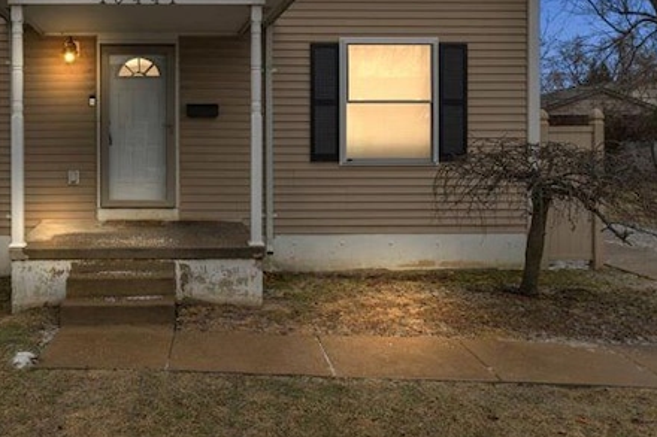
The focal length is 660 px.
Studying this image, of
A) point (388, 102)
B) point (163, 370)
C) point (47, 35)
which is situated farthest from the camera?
point (388, 102)

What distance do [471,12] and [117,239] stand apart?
212 inches

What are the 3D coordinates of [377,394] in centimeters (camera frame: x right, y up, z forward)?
(26, -113, 468)

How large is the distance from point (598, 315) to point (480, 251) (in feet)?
7.25

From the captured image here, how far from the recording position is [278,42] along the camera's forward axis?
27.1ft

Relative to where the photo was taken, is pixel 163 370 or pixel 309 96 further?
pixel 309 96

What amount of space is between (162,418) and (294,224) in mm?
4761

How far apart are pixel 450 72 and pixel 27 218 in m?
5.72

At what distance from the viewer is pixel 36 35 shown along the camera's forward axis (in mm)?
7424

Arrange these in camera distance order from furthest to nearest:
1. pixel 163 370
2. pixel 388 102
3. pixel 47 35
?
1. pixel 388 102
2. pixel 47 35
3. pixel 163 370

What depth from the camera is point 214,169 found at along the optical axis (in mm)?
8293

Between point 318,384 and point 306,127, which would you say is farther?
point 306,127

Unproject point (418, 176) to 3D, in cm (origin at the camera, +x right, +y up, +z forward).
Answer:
(106, 58, 896)

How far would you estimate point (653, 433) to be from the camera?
449 centimetres

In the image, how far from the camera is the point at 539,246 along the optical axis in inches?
297

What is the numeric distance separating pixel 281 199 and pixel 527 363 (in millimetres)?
3804

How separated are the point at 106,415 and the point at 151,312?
1.94 meters

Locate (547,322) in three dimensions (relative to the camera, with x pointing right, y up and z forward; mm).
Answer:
(1878, -901, 6810)

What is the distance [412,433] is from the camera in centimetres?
415

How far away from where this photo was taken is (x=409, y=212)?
29.4ft

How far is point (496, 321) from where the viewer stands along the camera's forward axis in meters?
6.75

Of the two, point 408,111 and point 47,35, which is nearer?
point 47,35

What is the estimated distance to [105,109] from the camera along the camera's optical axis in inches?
309
